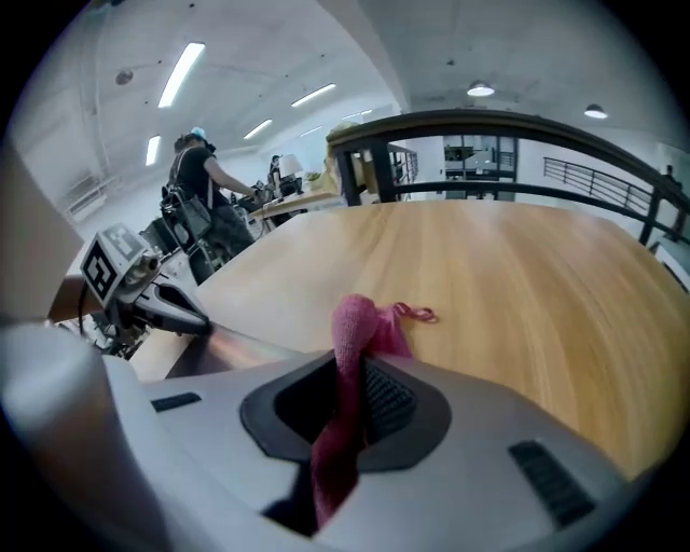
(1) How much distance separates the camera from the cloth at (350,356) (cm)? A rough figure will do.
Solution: 9cm
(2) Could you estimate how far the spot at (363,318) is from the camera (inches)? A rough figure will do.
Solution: 4in
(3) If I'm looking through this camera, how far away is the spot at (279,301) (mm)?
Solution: 212mm
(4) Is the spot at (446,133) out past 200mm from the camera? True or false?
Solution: True
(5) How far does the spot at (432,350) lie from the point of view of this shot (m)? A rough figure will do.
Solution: 0.12m
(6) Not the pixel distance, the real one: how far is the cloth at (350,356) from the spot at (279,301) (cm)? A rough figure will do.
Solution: 15cm
